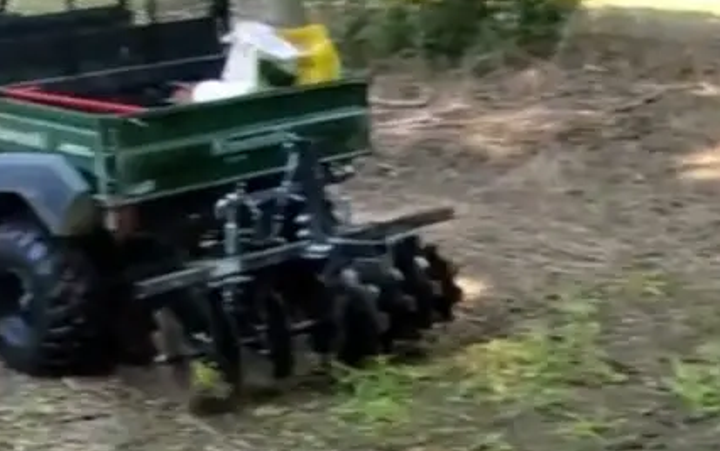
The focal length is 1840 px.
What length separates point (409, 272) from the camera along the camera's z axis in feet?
18.4

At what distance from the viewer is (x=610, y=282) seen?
651cm

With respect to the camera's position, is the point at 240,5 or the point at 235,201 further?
the point at 240,5

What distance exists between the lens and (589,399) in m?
5.31

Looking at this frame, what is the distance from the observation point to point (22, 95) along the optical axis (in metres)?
5.60

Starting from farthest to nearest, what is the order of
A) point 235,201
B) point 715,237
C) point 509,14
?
1. point 509,14
2. point 715,237
3. point 235,201

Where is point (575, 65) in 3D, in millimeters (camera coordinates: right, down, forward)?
(1229, -916, 10637)

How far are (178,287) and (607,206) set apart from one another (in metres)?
2.89

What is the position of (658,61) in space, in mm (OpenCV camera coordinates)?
(1711, -940, 10718)

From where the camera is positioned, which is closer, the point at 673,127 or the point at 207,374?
the point at 207,374

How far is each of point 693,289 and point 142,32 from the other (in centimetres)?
209

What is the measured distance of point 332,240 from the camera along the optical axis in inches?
209

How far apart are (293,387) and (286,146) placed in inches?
28.7

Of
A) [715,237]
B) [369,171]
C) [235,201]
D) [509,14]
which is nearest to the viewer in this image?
[235,201]

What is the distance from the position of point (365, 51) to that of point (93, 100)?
5.48 metres

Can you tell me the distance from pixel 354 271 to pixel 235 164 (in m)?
0.49

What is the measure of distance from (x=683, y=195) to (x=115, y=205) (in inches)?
131

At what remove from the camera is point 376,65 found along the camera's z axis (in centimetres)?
1111

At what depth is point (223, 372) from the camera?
208 inches

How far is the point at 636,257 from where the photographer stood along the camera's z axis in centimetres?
685

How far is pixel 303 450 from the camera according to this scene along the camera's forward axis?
16.2 feet

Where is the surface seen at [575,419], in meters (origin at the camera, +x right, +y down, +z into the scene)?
(0.60, 0.54, 5.14)

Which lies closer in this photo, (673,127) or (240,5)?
(673,127)
